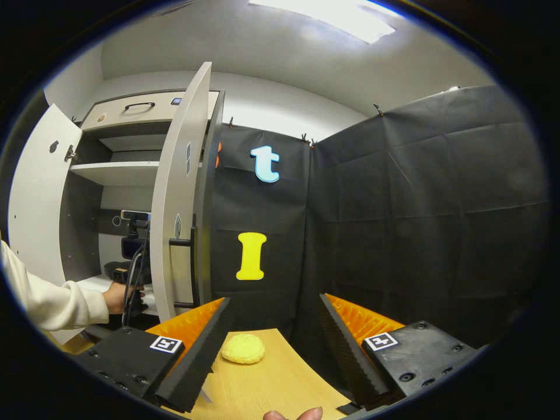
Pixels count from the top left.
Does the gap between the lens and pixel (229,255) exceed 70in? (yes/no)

no

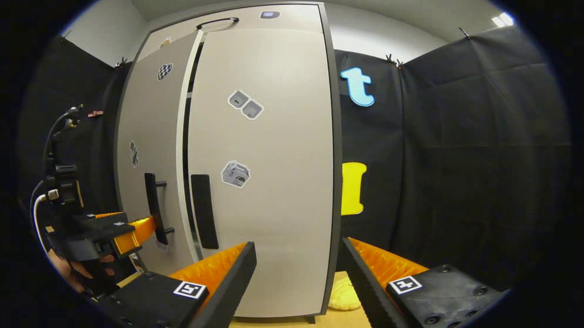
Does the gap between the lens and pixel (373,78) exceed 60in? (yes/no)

no

